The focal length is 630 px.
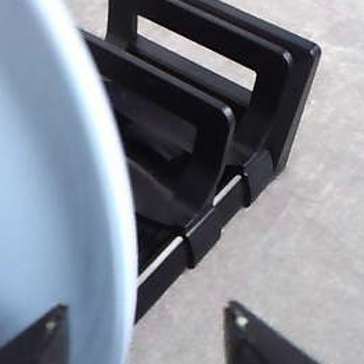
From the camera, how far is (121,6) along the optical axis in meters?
0.336

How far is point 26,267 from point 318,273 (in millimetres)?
176

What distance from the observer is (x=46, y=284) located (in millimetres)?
160

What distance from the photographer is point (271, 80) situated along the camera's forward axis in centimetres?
29.9

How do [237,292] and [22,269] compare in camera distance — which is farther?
[237,292]

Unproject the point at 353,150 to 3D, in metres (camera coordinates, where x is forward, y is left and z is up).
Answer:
(0.363, -0.097, 0.018)

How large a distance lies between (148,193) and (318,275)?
0.294 ft

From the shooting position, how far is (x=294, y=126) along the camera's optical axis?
0.321 metres

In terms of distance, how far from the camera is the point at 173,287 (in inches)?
11.40

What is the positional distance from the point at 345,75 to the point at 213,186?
16.9 cm

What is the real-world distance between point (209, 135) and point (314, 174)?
0.099 m

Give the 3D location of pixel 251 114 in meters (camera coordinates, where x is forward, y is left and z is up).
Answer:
(0.312, -0.034, 0.033)

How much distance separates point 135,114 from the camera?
1.060 feet

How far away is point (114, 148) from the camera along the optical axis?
0.129 meters

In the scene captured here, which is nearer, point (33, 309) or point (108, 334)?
point (108, 334)

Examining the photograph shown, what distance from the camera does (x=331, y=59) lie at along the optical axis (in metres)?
0.420

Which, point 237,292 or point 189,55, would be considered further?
point 189,55
